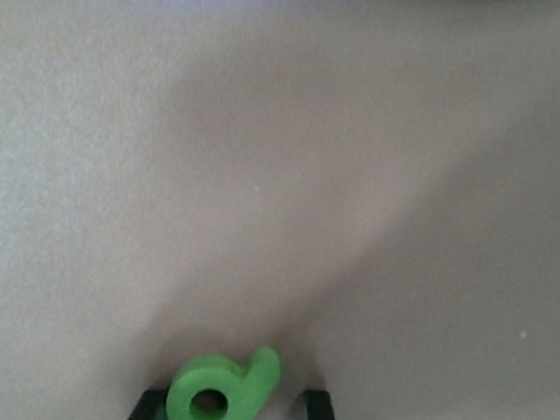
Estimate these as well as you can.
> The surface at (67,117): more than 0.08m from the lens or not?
Yes.
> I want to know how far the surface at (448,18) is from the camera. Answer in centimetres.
Somewhere near 13.5cm.
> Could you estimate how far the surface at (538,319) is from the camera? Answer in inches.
It's roughly 6.0in from the lens.
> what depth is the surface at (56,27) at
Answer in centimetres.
13.5cm from the camera.
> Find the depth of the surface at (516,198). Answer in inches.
That's 5.7in.
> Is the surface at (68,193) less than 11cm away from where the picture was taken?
No.
